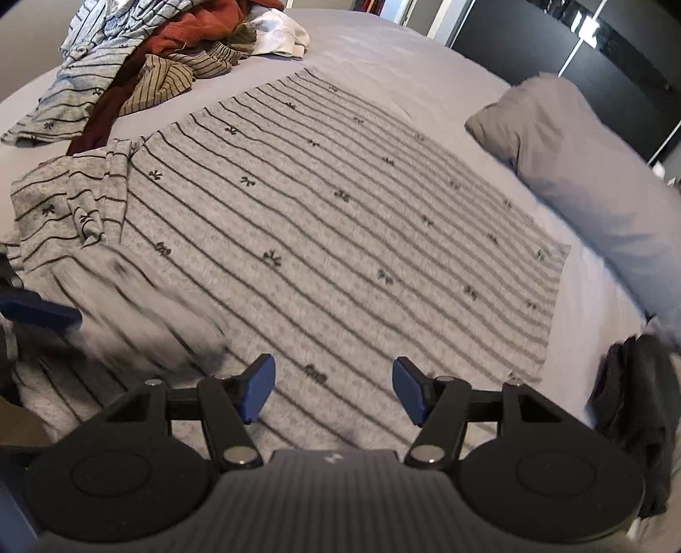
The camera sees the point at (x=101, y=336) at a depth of 165 millimetres.
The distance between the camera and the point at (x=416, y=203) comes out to 379 millimetres.
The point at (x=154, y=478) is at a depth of 44 millimetres.
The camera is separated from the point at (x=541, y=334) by 333 millimetres.
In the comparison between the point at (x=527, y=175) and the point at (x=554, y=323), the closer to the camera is the point at (x=554, y=323).
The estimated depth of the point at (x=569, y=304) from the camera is 382 millimetres.
